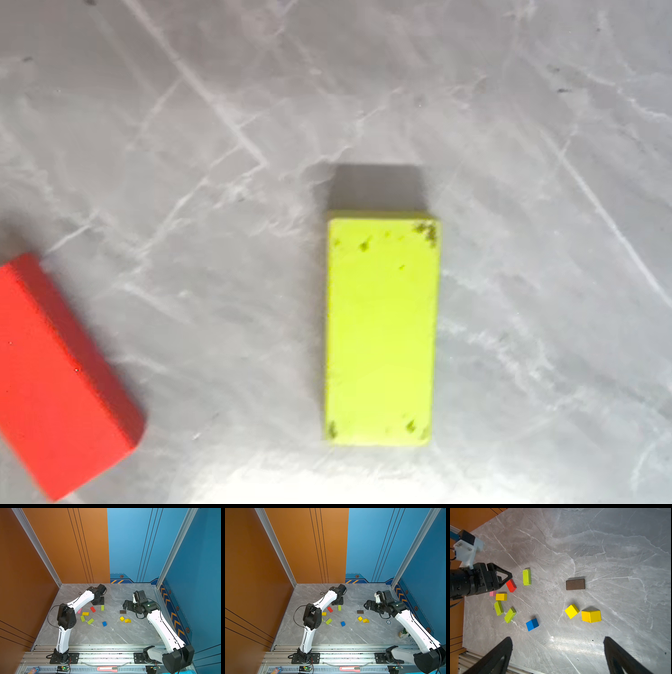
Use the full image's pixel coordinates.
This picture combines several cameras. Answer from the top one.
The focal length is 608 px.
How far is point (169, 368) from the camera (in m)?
0.183
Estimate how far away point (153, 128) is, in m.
0.171
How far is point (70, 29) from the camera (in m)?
0.167
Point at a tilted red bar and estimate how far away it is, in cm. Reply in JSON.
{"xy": [33, 373], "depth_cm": 16.7}
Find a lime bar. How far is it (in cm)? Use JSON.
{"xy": [379, 331], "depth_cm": 16.4}
